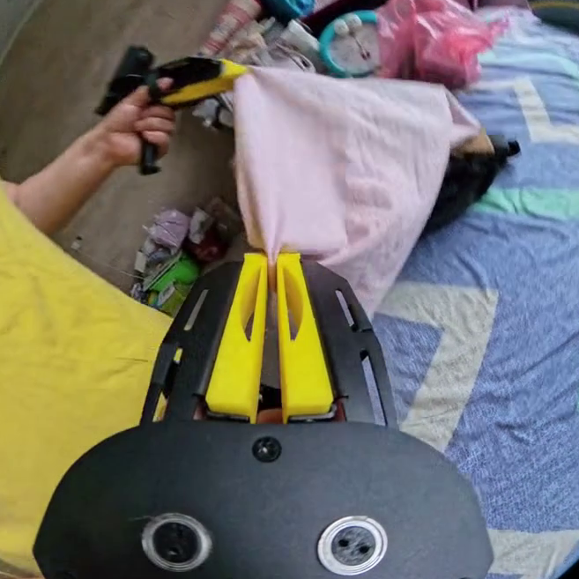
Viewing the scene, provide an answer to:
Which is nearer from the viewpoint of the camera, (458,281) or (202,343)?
(202,343)

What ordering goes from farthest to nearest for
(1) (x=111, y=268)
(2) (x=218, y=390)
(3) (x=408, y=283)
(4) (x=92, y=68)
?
(1) (x=111, y=268) → (4) (x=92, y=68) → (3) (x=408, y=283) → (2) (x=218, y=390)

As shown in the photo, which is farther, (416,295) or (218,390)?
(416,295)

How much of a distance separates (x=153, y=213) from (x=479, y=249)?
199.5 centimetres

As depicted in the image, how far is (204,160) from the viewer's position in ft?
4.932

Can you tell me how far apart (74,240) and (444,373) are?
247.5 cm

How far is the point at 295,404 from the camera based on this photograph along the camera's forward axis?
0.064 metres

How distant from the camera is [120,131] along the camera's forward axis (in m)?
0.220

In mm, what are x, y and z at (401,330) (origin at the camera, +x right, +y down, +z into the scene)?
(124, 47, 264)

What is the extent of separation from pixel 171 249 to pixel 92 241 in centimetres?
76.0

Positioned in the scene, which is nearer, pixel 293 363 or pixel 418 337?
pixel 293 363

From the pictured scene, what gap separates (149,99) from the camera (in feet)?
0.672

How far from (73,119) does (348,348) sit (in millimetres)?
2086

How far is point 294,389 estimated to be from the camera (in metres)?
0.067

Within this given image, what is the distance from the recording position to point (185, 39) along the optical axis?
3.046 feet

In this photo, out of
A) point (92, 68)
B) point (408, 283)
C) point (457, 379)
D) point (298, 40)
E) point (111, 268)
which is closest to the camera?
point (457, 379)

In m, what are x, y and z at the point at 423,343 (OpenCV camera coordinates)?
(0.141, 0.059, 0.243)

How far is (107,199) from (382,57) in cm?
196.1

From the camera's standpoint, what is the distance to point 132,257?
1871mm

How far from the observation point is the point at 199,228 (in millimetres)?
1628

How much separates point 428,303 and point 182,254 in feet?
5.764

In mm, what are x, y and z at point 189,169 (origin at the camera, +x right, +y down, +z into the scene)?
(-702, -832, 1520)

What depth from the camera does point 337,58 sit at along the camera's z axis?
0.556 metres
